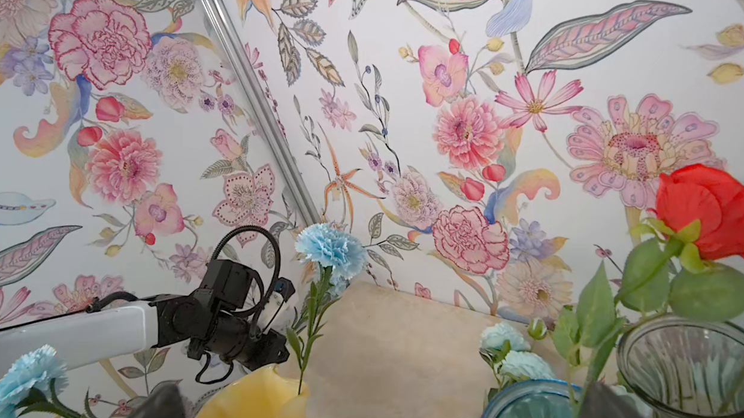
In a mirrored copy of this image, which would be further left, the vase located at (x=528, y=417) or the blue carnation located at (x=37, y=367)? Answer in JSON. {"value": "the vase"}
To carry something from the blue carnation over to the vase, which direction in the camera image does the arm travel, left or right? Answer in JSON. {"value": "right"}
